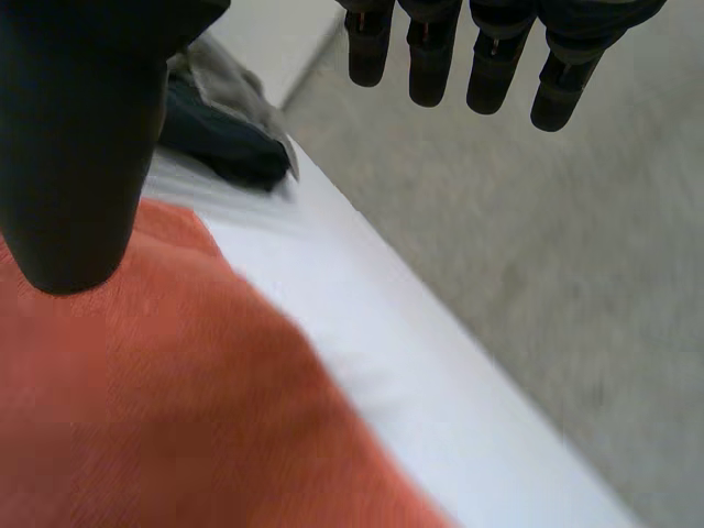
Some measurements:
Of the orange towel at pixel (166,408) and the surface at (348,272), which lies nearer to the camera?
It's the orange towel at pixel (166,408).

Please give distance of the orange towel at pixel (166,408) from the surface at (298,288). Roughly is fine.
~22cm

Depth of the surface at (398,452) from the viewer? Roughly is fine.
32cm, roughly.

Compute the depth of the surface at (207,469) in camera coordinates. Roughly is fine.
Depth: 19cm.

Quick check: how far is the surface at (273,145) from the surface at (207,469)? Roughly is fine.
It comes to 38cm.

